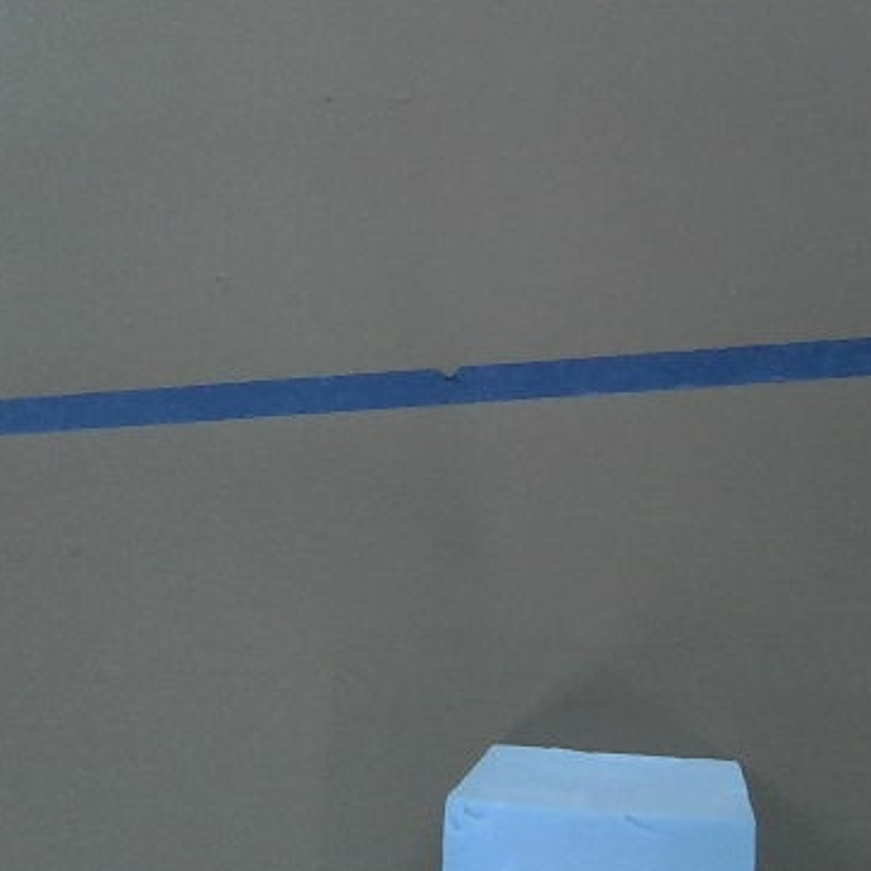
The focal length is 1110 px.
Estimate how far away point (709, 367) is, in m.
0.289
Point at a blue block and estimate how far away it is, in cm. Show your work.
Location: (589, 865)
Edge pixels: (443, 862), (752, 862)
Size in pixels = 752 − 443 = 309 px
Actual size ≈ 6.1 cm
Depth = focal length × actual size / size in pixels = 1110 × 6.1 / 309 = 21.9 cm
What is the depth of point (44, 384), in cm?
30.7
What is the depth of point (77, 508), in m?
0.301
